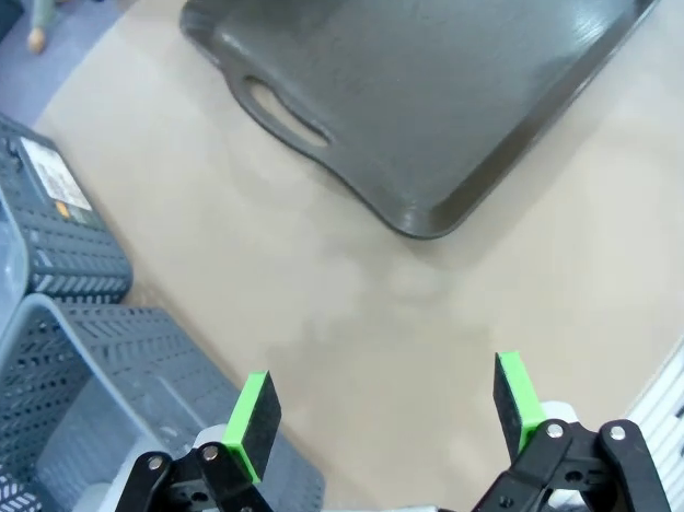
**Measure pixel <518, 13> to pixel <489, 338>, straight line.
(A) 18 centimeters
(B) 38 centimeters
(C) 26 centimeters
(D) 13 centimeters**
(C)

**Determine whether pixel <265, 236> is located at a distance greater than 67 centimeters from the camera.
(A) No
(B) Yes**
(A)

**How far is pixel <489, 338> from where the picture was taken?
(A) 53 centimeters
(B) 27 centimeters**
(B)

**Tell me if pixel <265, 263> is nearer to the camera than 67 centimeters.
(A) Yes
(B) No**
(A)

**how much deeper in the frame is pixel <145, 13> than pixel <518, 13>
(A) 2 centimeters
(B) 4 centimeters**
(B)

**camera to pixel <451, 435> distance pls
(A) 27 centimeters
(B) 13 centimeters**
(A)

